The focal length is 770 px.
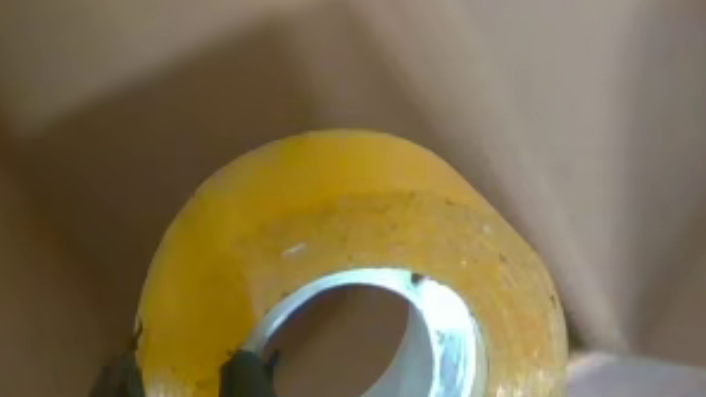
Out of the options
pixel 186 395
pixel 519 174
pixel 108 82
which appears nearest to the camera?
pixel 186 395

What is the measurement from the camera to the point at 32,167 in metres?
0.26

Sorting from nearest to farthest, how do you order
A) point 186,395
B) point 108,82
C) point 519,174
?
point 186,395 < point 108,82 < point 519,174

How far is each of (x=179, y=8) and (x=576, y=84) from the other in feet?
0.46

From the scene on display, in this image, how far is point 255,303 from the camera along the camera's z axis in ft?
0.31

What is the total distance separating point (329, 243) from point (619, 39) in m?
0.21

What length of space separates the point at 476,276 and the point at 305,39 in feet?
0.58

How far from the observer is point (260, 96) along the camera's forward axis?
26.7 cm

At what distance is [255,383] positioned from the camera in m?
0.08

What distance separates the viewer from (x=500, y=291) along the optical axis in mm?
105

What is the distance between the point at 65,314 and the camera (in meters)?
0.25

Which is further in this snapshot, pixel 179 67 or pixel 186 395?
pixel 179 67

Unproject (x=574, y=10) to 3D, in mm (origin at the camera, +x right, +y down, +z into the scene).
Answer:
(73, -64, 276)

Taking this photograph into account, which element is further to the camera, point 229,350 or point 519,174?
point 519,174

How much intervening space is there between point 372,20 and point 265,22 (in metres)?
0.04

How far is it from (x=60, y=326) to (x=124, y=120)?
73mm

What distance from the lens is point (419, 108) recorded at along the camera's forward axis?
27.7 cm

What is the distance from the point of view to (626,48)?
0.926ft

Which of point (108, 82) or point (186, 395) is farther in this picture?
point (108, 82)

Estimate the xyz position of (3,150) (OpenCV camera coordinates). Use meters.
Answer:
(-0.123, -0.016, 0.257)

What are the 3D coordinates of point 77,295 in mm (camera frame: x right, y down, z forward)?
(-97, 35, 267)

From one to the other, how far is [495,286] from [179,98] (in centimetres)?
18.2

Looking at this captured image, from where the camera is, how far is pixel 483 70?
0.909ft
